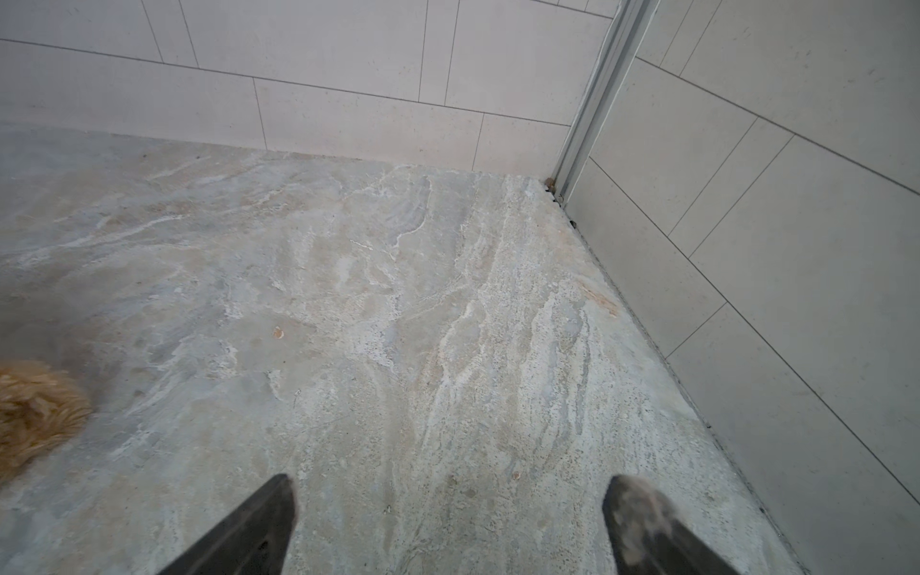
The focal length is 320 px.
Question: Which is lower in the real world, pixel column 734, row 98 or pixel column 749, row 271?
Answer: Pixel column 749, row 271.

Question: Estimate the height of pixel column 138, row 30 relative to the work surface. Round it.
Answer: 10cm.

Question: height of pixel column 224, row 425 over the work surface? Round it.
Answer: 0cm.

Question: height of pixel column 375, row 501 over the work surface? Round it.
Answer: 0cm.

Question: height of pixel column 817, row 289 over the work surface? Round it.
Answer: 9cm.

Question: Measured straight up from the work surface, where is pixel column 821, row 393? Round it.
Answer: 5cm.

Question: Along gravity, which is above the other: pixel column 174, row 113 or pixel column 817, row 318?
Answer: Pixel column 817, row 318.

